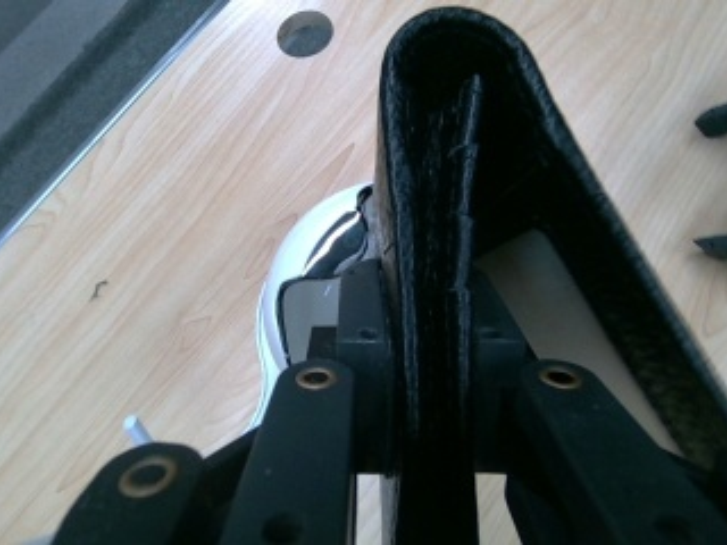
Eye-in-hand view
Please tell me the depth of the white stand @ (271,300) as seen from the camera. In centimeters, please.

It's 24.4 cm away.

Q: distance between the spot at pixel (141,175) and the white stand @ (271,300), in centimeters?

Straight line: 22.6 cm.

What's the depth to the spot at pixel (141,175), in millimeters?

400 mm, roughly.

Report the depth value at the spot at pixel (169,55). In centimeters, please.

I'd say 118.9 cm.

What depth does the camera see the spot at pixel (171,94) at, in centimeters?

The camera is 42.0 cm from the spot at pixel (171,94).

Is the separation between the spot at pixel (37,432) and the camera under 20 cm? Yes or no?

no

